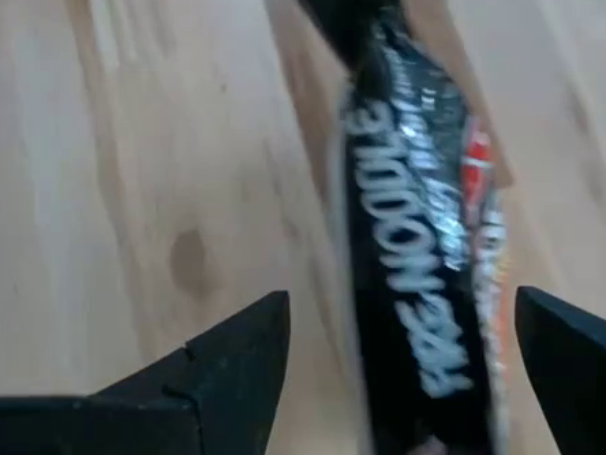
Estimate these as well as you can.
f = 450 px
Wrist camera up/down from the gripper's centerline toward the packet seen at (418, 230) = up
